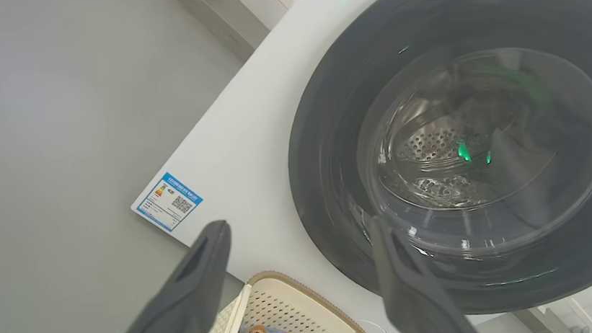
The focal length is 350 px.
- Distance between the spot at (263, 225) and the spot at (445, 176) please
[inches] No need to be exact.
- 11 inches
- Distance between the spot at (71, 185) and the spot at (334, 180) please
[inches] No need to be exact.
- 16 inches
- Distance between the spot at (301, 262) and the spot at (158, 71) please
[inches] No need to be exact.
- 23 inches
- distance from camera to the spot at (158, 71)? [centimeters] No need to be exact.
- 86 centimeters
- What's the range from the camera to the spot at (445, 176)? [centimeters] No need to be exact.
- 52 centimeters
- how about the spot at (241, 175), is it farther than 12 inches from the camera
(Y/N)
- Y
